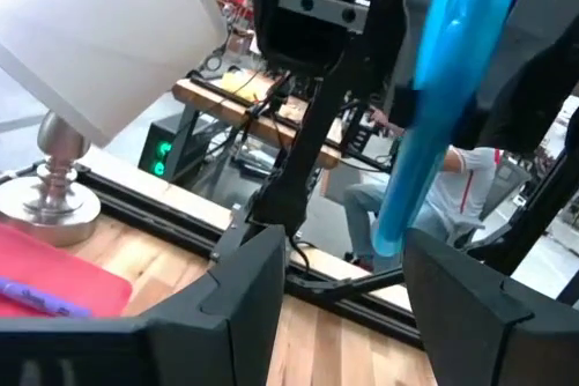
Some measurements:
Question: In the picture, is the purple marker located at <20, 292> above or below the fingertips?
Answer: below

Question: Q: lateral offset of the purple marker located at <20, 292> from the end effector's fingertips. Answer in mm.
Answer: 329mm left

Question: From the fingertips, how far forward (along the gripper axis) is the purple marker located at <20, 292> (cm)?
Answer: ~23.5cm

